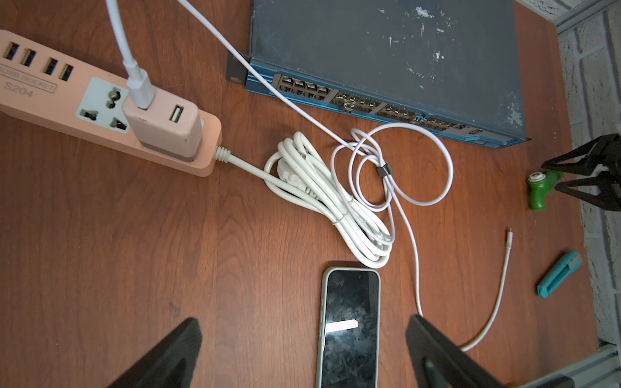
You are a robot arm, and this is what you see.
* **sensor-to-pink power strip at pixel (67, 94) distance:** 166 mm
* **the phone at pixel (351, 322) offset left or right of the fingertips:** right by 52 mm
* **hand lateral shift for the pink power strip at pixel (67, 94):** left by 182 mm
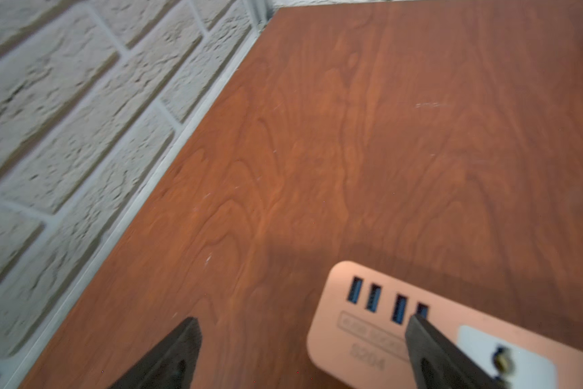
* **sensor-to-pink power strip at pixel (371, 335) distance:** 105 mm
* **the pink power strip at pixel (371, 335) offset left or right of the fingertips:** right by 30 mm
